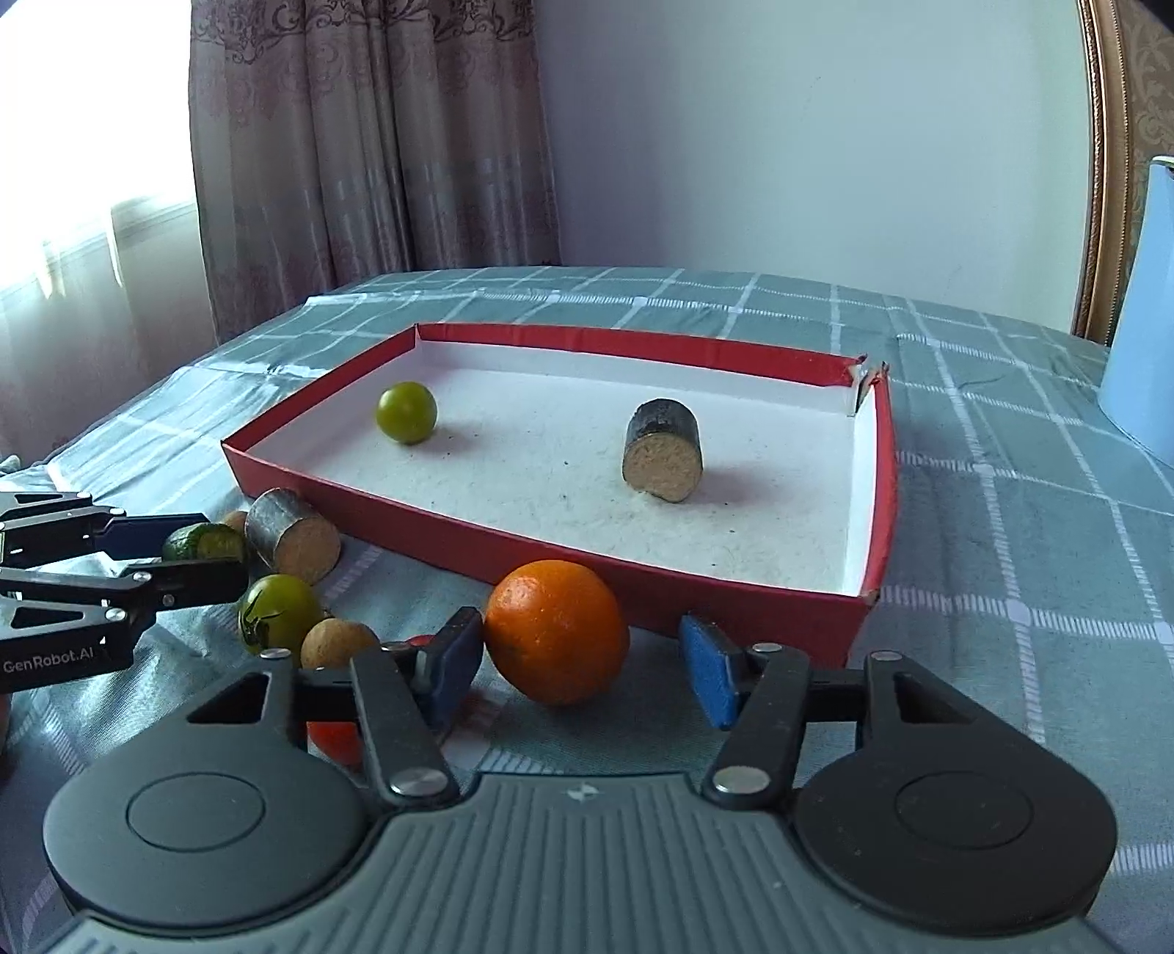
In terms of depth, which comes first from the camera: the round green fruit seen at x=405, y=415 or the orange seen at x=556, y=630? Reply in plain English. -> Looks like the orange.
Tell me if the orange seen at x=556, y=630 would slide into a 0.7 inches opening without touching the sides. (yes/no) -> No.
